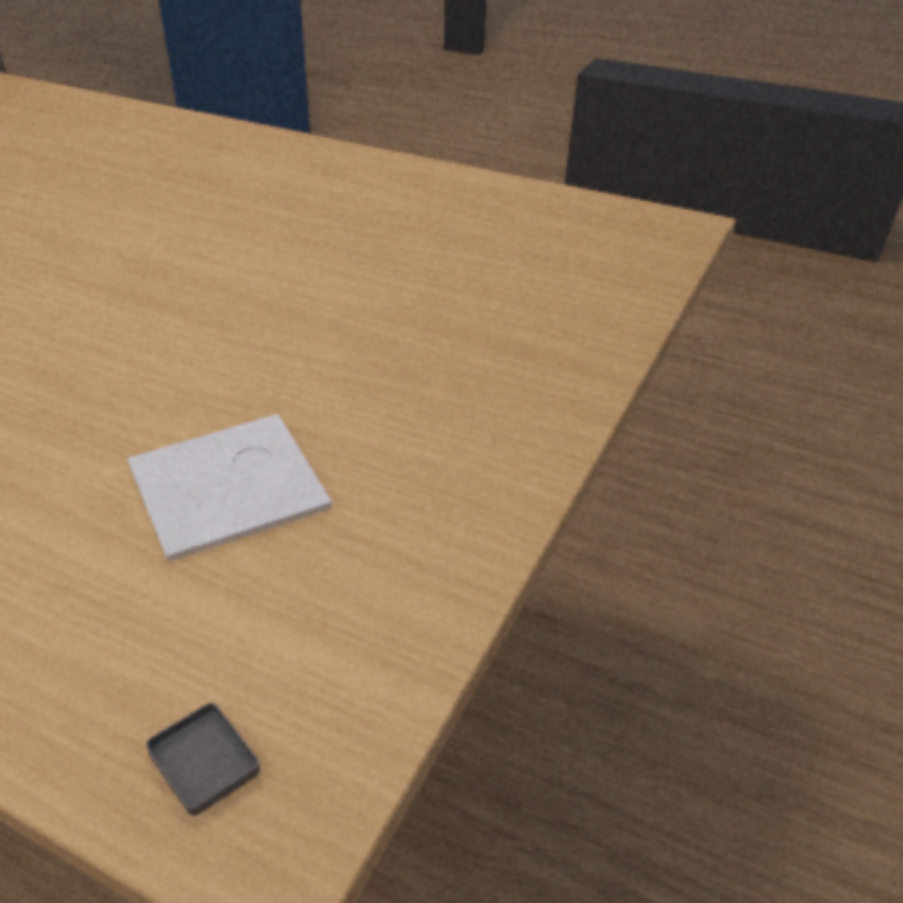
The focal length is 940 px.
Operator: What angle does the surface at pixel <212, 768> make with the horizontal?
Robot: Approx. 0°
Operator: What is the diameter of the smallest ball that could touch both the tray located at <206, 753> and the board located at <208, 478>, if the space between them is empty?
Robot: Approx. 16.1 cm
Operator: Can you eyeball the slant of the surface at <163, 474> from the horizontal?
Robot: Approx. 0°
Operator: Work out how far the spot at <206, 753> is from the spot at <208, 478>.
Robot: Approx. 28.6 cm
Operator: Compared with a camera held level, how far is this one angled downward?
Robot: Approx. 41°
